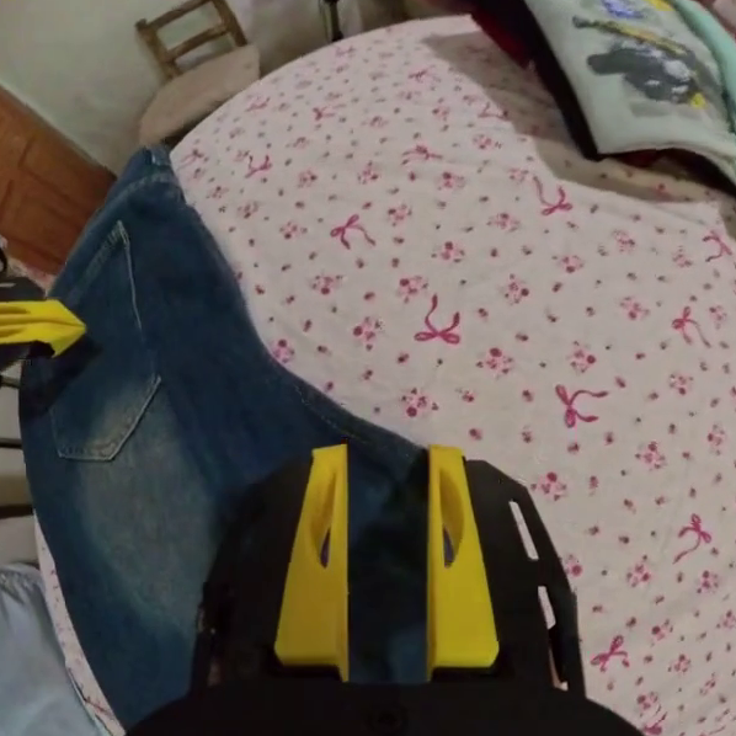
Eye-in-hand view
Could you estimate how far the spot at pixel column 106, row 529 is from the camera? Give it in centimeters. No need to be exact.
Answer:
20 cm, roughly.
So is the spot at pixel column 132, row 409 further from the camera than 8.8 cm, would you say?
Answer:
yes
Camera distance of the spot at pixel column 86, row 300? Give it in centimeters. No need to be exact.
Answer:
Estimated at 24 cm.
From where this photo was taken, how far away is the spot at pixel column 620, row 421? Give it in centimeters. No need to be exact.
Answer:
It's about 17 cm away.
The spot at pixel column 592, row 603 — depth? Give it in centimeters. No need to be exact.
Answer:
The camera is 14 cm from the spot at pixel column 592, row 603.
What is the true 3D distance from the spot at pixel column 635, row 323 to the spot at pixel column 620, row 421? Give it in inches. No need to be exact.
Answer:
Roughly 3 in.
